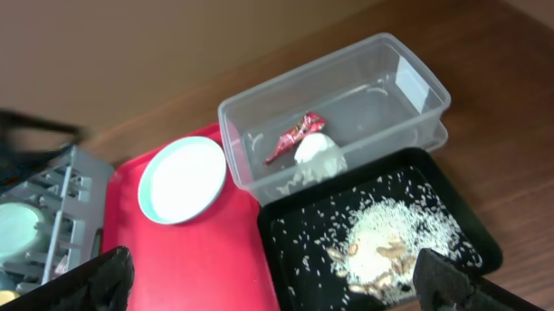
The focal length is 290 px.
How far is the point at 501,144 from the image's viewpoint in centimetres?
43.6

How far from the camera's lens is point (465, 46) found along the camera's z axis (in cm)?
55.1

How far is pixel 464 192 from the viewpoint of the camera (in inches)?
16.34

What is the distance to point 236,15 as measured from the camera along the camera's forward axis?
61.9 cm

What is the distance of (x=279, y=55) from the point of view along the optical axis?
2.266 ft

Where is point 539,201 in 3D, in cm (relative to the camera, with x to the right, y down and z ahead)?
(34.2, 6.0, 38.3)

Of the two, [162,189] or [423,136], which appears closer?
[423,136]

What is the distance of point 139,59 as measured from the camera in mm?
628

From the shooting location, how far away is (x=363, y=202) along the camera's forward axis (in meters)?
0.45

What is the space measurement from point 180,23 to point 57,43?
0.24m

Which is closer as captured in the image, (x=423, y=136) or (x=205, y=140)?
(x=423, y=136)

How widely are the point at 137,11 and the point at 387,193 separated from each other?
0.56 metres

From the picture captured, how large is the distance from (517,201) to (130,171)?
67.4cm

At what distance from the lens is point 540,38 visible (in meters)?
0.51

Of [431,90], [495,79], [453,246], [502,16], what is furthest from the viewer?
[502,16]

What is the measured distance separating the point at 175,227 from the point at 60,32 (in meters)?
0.43

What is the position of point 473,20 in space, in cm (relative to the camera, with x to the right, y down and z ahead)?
(39.0, -26.8, 57.9)

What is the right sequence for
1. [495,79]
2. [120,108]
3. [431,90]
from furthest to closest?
[120,108], [495,79], [431,90]

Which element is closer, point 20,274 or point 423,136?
point 423,136

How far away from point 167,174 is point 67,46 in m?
0.32

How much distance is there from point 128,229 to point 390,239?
455 mm

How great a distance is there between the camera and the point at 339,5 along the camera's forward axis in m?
0.67

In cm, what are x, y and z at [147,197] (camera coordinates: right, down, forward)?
(-24.7, 8.0, 55.5)
